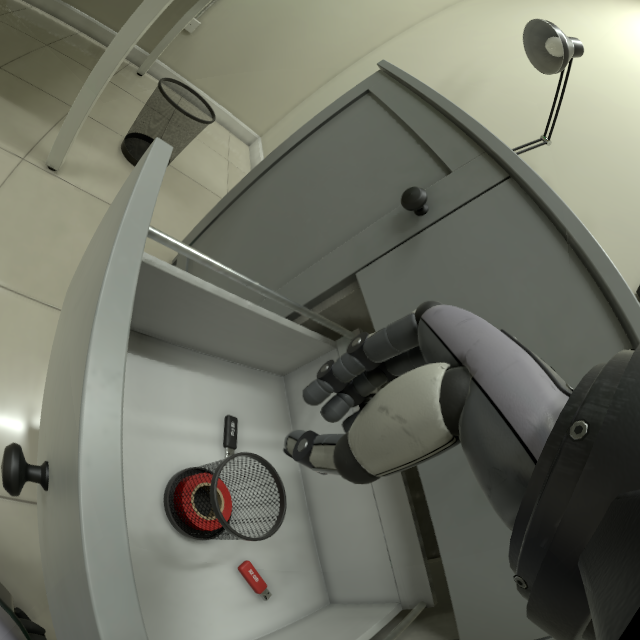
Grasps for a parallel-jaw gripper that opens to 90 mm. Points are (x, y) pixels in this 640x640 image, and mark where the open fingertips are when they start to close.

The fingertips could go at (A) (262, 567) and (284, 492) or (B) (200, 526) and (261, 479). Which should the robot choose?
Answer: B

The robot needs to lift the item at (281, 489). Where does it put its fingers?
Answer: [[223, 454], [243, 544]]

